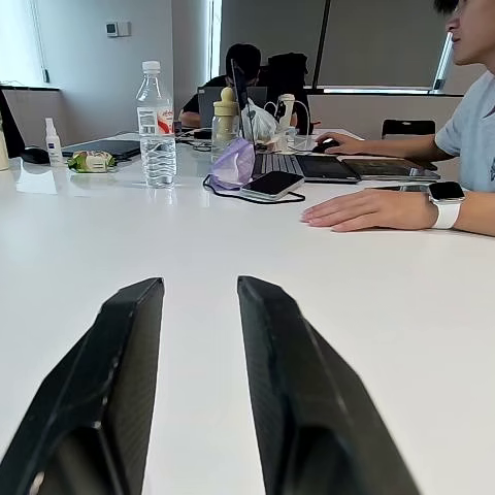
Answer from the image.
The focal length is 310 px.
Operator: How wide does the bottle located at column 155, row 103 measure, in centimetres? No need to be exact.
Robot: 6 centimetres.
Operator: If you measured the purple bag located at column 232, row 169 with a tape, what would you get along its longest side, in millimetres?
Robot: 102 millimetres.
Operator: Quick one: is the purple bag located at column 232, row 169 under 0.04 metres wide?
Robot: No.
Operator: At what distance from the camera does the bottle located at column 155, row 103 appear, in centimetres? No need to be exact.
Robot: 55 centimetres.
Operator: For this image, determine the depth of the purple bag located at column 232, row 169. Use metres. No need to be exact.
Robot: 0.60 metres.
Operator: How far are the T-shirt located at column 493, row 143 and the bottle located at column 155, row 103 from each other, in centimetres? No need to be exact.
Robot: 63 centimetres.
